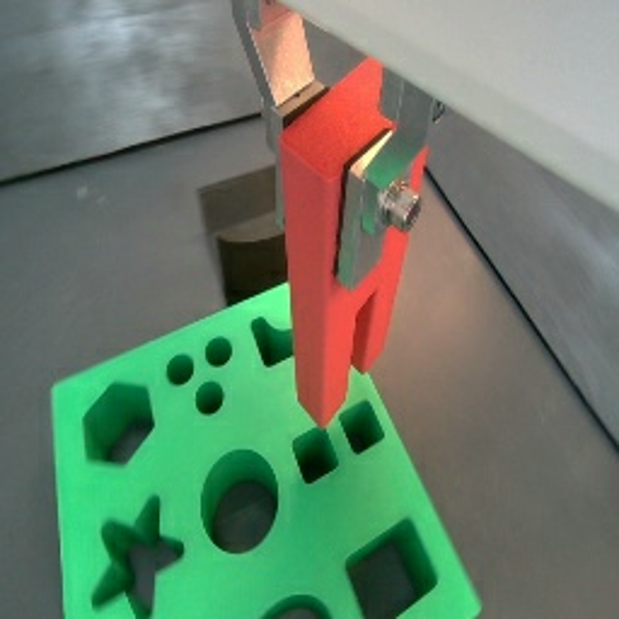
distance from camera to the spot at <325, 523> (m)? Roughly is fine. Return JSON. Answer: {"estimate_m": 0.25}
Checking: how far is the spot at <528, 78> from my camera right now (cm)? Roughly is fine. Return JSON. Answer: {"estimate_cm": 6}
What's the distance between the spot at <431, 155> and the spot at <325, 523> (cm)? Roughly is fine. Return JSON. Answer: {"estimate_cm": 40}
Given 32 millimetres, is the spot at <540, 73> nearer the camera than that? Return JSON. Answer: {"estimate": false}
